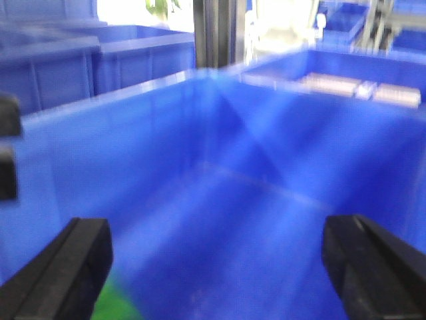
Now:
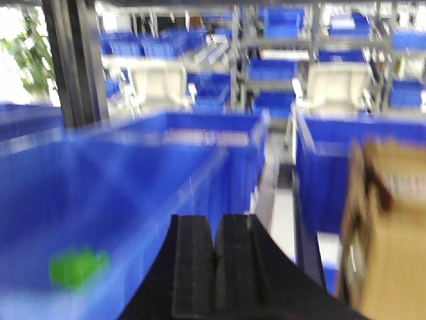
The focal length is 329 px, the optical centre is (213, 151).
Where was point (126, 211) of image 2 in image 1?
[266, 174]
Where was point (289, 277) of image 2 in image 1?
on the gripper
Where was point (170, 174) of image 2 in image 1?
[337, 142]
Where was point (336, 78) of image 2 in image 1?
out of view
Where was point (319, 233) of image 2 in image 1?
out of view
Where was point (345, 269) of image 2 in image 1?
out of view
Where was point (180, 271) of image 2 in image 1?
on the gripper
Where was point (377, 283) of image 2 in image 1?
out of view
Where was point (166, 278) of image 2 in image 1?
on the gripper
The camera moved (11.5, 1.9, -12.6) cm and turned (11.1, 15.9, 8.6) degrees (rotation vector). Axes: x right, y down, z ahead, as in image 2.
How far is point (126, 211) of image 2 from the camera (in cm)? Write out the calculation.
Same point in image 1: (266, 174)
Lens distortion: small
Without the rotation = (266, 174) rotated by (-11.1, -15.9, -8.6) degrees = (182, 238)
Shift in x = 182 - 126 = 56 px
Pixels from centre = 182 - 213 = -31 px
Depth = (focal length * move right - pixels from centre * move ahead) / shift = (329 * 11.5 - (-31) * (-12.6)) / 56 = (3783.5 - 390.6) / 56 = 3392.9 / 56 = 60.6 cm
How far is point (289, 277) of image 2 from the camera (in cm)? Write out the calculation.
Same point in image 1: it moves with the camera, so can't triangulate
Depth ≈ 8.0 cm
